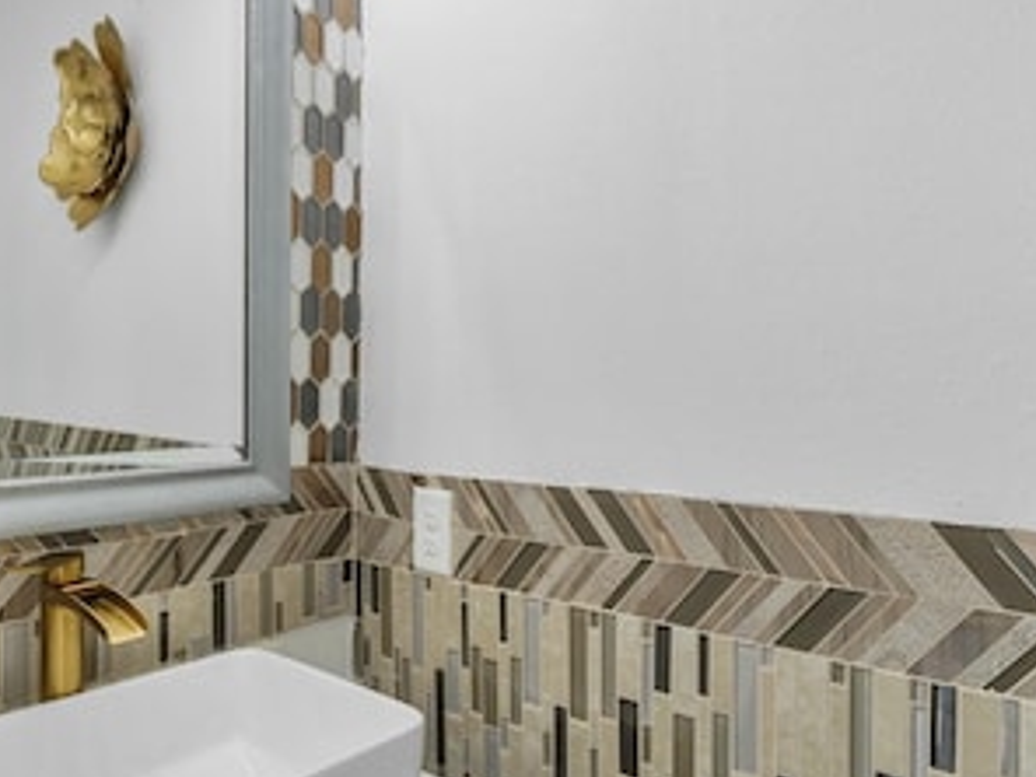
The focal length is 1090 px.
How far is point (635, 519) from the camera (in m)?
1.31
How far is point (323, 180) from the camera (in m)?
1.58
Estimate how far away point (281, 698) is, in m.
1.35
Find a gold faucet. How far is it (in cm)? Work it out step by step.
Pixel: (75, 621)
Edges: (68, 694), (82, 558)
Apparent size = sqrt((82 - 68)**2 + (694 - 558)**2) = 137 px
Physical size ~ 15.2 cm
Depth = focal length * physical size / apparent size = 1090 * 15.2 / 137 = 120.9 cm
